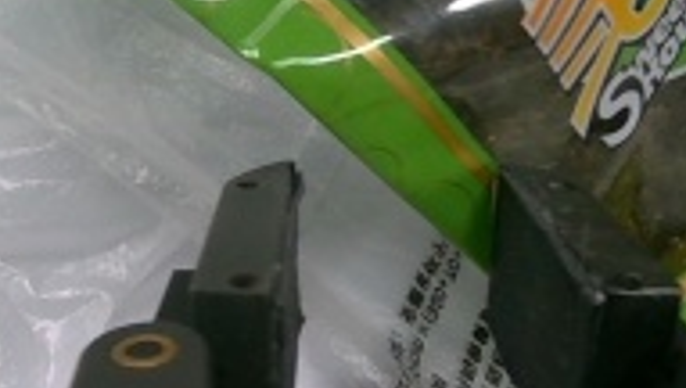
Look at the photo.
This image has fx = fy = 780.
<question>At what distance from the camera does pixel (95, 213) appear?</question>
<answer>~11.5 cm</answer>
<question>If you stretched a string from pixel (558, 159) straight to pixel (551, 220), how long would it be?</question>
<answer>~1.9 cm</answer>
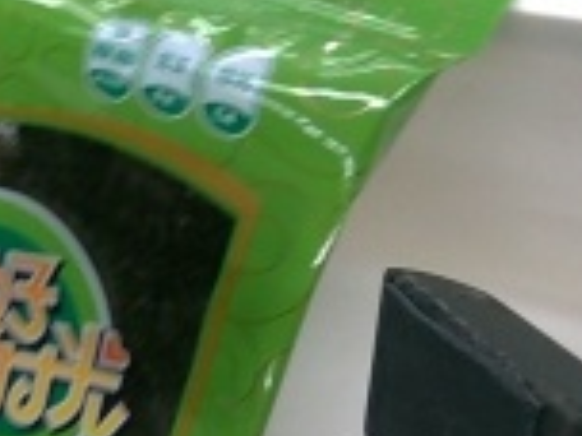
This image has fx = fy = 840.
<question>At what distance from the camera does pixel (576, 162) appear?</question>
<answer>~14.8 cm</answer>
<question>If you stretched a string from pixel (266, 365) straight to pixel (216, 181), how long would it be?</question>
<answer>~2.7 cm</answer>
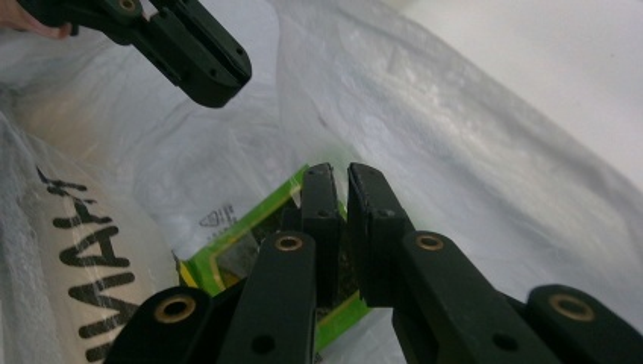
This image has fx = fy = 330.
<question>At what distance from the camera does pixel (232, 208) appear?</question>
<answer>~27.1 cm</answer>
<question>If you stretched a string from pixel (520, 34) straight to pixel (181, 26), how long would it be?</question>
<answer>~26.3 cm</answer>
